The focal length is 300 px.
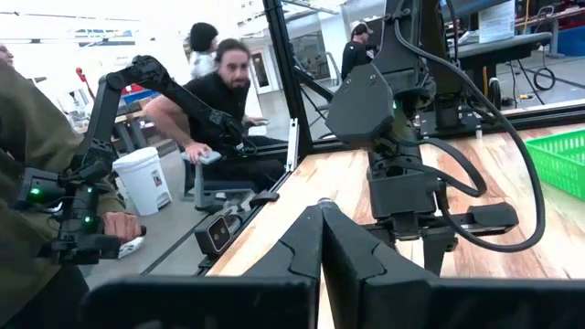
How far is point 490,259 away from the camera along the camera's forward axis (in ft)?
1.050

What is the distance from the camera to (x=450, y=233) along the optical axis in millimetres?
266

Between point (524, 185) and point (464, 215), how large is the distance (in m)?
0.235

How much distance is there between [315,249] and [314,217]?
0.067 feet

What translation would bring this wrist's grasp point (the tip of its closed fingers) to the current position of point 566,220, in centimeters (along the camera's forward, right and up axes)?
(23.7, 31.1, -4.6)

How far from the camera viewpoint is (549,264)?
0.967 ft

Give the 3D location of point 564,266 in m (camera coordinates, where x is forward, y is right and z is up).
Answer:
(0.288, 0.266, -0.099)

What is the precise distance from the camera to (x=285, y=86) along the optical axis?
75.0 centimetres

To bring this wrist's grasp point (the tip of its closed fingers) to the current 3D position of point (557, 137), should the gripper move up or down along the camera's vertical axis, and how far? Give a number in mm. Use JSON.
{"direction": "up", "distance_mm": 60}

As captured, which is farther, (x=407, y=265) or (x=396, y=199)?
(x=396, y=199)

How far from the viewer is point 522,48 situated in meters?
0.994

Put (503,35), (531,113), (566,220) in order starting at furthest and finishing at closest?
(503,35) > (531,113) > (566,220)

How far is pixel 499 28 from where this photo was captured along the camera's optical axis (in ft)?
3.414

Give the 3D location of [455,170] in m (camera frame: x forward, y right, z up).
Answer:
(0.532, 0.293, -0.008)

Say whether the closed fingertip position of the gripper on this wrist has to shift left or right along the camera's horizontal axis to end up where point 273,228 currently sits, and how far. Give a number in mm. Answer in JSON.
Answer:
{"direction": "left", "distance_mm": 43}

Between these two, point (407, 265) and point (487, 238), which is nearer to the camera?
point (407, 265)

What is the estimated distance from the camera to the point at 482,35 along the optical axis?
1.080 meters

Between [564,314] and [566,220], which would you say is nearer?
[564,314]

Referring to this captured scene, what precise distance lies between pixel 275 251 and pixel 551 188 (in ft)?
1.631

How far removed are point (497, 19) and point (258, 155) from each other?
96.8 cm

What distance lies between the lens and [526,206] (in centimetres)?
38.7

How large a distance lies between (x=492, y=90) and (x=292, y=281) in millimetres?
1775

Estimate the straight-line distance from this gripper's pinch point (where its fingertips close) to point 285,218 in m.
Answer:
0.413

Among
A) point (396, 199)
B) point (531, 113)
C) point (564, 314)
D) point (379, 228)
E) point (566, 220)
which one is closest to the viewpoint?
point (564, 314)

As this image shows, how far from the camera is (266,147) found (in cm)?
90.4

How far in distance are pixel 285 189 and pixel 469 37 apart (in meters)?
1.108

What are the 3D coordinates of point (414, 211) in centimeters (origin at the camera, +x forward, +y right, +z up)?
(25.7, 10.5, -4.0)
